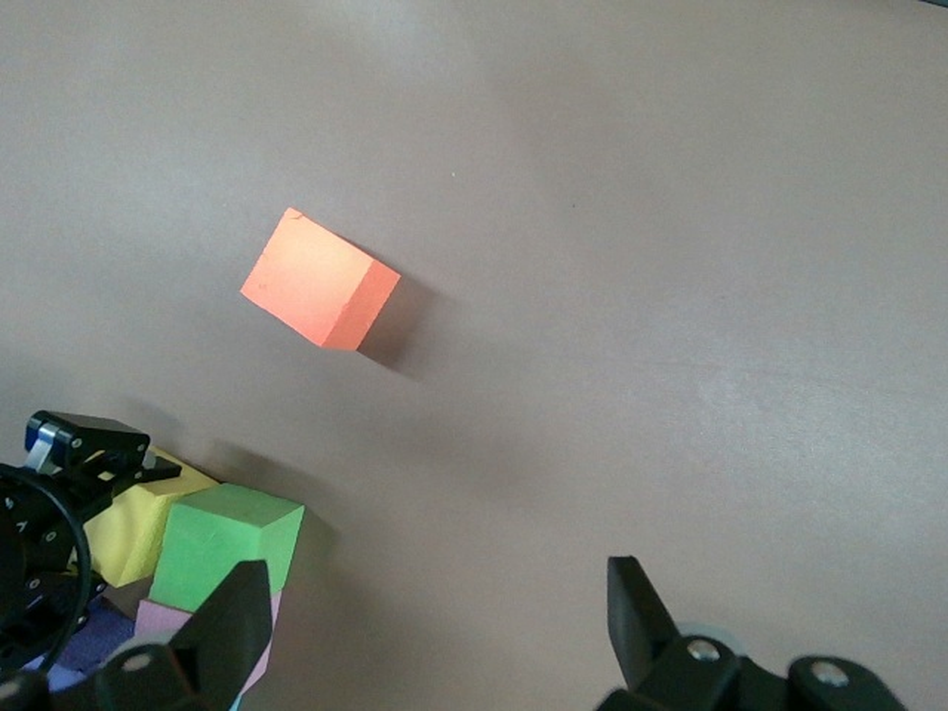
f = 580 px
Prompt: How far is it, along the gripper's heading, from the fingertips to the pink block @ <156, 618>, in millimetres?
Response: That'd be 160 mm.

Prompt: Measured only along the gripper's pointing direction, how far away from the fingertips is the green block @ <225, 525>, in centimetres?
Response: Roughly 16.3 cm.

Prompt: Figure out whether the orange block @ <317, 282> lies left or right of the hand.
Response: Pretty sure it's left.

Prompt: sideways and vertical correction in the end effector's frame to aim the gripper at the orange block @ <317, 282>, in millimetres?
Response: The sideways and vertical offset from the gripper's axis to the orange block @ <317, 282> is 78 mm to the left and 83 mm up.

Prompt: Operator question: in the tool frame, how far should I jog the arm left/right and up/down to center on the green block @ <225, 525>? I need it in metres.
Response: The alignment correction needed for the green block @ <225, 525> in the tool frame is 0.134 m to the left and 0.057 m down.

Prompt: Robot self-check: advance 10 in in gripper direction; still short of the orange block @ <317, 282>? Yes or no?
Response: No.

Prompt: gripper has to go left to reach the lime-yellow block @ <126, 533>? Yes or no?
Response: Yes.

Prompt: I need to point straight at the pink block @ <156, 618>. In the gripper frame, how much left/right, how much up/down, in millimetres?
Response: The in-plane displacement from the gripper axis to the pink block @ <156, 618> amounts to 177 mm to the left and 113 mm down.

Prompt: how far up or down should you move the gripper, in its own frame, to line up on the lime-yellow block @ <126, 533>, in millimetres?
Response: The up/down move of the end effector in its own frame that lines it up with the lime-yellow block @ <126, 533> is 65 mm down.

